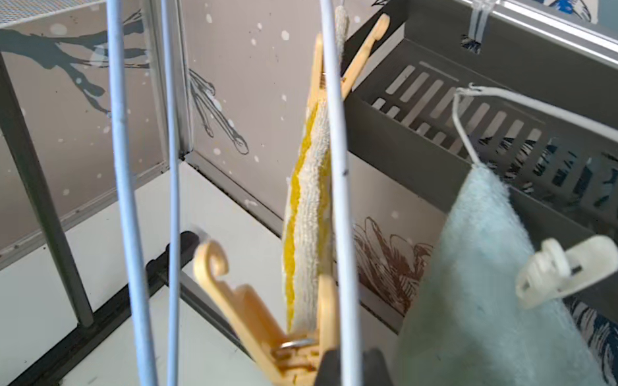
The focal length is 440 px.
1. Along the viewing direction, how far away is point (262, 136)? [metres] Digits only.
0.676
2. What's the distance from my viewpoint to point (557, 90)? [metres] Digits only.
0.306
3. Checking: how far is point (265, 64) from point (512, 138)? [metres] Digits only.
0.371
